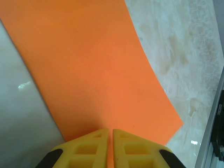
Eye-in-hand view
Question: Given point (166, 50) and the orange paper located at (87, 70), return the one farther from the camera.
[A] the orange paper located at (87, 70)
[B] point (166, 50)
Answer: [B]

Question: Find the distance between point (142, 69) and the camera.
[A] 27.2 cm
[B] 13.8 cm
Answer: [B]

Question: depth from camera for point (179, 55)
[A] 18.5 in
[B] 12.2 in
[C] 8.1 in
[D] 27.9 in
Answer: [C]

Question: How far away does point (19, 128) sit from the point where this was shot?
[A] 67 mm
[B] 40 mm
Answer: [A]

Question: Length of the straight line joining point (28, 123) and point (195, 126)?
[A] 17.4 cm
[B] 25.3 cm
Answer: [B]

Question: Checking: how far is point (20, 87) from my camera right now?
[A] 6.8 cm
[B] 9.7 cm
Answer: [A]

